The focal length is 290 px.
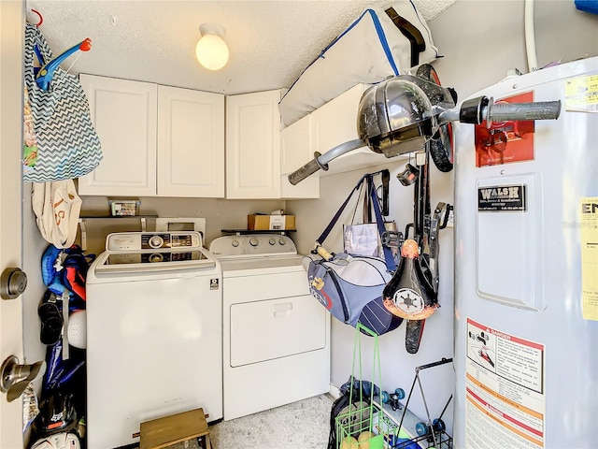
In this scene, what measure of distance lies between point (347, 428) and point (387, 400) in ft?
0.87

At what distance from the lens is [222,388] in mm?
1841

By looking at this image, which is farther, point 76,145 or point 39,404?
point 39,404

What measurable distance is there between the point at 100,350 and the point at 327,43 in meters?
2.05

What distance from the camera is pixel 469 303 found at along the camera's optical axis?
80 centimetres

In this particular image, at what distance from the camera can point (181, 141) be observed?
6.84 feet

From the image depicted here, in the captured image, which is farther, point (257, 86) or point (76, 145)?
point (257, 86)

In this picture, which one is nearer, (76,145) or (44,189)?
(76,145)

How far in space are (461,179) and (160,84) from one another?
204cm

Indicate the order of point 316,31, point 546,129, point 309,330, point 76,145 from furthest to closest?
point 309,330, point 316,31, point 76,145, point 546,129

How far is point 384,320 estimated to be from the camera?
4.01 ft

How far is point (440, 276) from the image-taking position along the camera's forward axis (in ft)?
4.15

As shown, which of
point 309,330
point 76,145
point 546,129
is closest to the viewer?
point 546,129

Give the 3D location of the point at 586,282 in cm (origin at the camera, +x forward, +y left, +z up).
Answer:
(59, -58, -12)

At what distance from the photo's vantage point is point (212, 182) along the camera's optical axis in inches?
85.6

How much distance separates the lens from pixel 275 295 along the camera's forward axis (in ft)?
6.39

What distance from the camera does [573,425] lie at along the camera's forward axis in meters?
0.60

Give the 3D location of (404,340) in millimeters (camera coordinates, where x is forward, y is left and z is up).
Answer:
(1521, -550, -609)

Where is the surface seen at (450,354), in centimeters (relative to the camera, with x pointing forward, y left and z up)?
(125, -65, -56)

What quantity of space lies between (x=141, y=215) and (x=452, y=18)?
90.6 inches

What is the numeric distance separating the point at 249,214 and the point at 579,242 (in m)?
2.27

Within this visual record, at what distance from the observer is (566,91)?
2.01ft

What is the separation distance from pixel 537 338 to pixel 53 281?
2156mm
